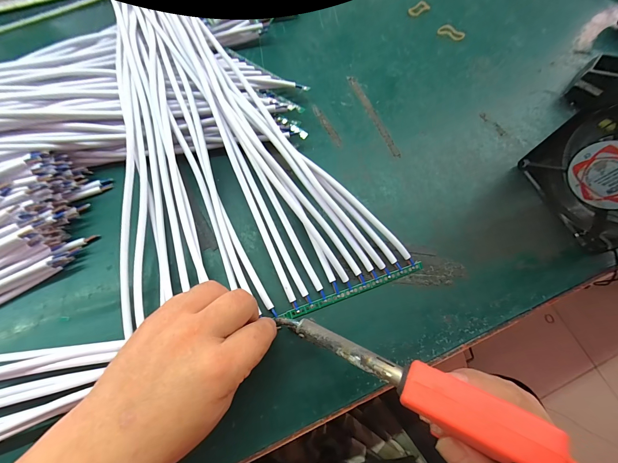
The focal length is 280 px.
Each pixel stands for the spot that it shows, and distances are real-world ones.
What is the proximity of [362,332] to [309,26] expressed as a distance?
424 millimetres

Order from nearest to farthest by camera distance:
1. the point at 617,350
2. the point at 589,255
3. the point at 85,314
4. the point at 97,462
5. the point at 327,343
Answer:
the point at 97,462 < the point at 327,343 < the point at 85,314 < the point at 589,255 < the point at 617,350

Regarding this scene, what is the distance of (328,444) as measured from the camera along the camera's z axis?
1.094ft

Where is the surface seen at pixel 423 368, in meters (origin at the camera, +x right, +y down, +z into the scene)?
(0.072, 0.086, 0.173)

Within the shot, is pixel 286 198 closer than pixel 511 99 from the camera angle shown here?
Yes

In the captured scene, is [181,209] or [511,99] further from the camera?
[511,99]

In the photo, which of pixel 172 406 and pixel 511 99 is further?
pixel 511 99

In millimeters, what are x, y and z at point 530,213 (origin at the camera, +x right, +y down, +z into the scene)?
(240, -20, 299)

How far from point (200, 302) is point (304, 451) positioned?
273 mm

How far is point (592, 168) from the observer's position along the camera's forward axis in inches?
9.94

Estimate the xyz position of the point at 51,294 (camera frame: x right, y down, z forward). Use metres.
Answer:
(-0.225, 0.055, 0.241)

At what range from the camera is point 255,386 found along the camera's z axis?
22.1 cm

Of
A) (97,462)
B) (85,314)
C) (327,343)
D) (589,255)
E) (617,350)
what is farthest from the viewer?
(617,350)

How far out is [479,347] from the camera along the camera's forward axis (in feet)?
3.89

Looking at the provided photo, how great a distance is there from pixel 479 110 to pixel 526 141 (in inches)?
2.64

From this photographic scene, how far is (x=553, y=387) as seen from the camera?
3.324 feet

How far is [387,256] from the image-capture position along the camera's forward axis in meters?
0.26

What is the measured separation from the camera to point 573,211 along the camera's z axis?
28.8cm

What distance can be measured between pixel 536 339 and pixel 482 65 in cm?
109.3

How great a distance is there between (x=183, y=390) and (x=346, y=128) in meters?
0.30

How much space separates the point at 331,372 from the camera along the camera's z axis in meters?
0.23

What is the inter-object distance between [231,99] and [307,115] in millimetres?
96

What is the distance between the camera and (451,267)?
0.27 meters
